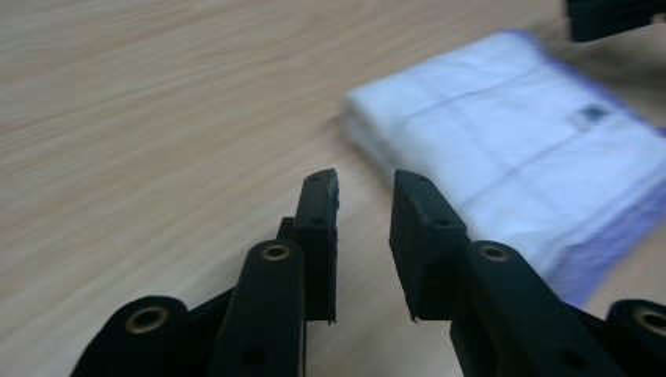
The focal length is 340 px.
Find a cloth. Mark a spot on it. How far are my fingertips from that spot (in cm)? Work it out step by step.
Where the fingertips would meet: pixel (362, 211), depth ≈ 11.4 cm
Cloth: pixel (537, 153), depth ≈ 16.0 cm
Forward = object depth - fingertip depth = 16.0 - 11.4 = 4.6 cm
Right of the fingertips ≈ 8.7 cm
Down from the fingertips ≈ -2.4 cm
Total distance = sqrt(forward^2 + right^2 + down^2) = sqrt(4.6^2 + 8.7^2 + (-2.4)^2) = 10.1 cm
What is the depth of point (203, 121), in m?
0.181
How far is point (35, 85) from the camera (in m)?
0.187
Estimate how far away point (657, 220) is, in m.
0.162
